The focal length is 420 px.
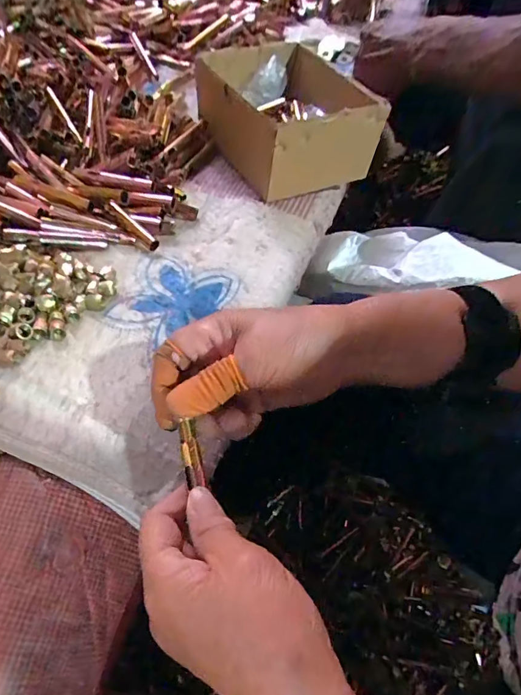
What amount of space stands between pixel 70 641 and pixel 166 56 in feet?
2.340

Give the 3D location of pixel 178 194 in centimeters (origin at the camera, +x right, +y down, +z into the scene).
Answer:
(-9.1, -15.4, 46.5)

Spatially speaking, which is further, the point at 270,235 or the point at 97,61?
the point at 97,61

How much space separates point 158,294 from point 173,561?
229 mm

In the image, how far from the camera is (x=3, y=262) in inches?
13.25

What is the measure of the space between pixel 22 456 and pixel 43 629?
0.104 m

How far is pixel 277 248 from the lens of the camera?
0.433 meters

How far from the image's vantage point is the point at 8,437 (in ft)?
0.833

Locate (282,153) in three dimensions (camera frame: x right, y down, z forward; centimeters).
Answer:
(1.5, -17.7, 44.2)

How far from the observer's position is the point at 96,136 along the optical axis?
1.524 ft

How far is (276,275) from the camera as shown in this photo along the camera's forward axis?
1.339 feet

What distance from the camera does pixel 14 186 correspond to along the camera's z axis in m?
0.393

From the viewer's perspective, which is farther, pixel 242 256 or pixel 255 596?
pixel 242 256

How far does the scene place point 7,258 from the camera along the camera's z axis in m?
0.344

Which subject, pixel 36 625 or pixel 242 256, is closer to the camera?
pixel 36 625

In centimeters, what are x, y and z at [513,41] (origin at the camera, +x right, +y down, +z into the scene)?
(22.3, -26.8, 46.6)

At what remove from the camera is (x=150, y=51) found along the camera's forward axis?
649 millimetres

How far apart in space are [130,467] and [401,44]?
56.0cm

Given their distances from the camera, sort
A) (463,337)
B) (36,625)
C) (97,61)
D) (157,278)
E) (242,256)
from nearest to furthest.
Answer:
1. (36,625)
2. (463,337)
3. (157,278)
4. (242,256)
5. (97,61)

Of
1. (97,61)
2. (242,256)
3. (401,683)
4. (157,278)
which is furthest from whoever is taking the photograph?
(97,61)

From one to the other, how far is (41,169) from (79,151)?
5.4cm

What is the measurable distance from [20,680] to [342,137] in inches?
19.61

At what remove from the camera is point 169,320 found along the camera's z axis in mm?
337
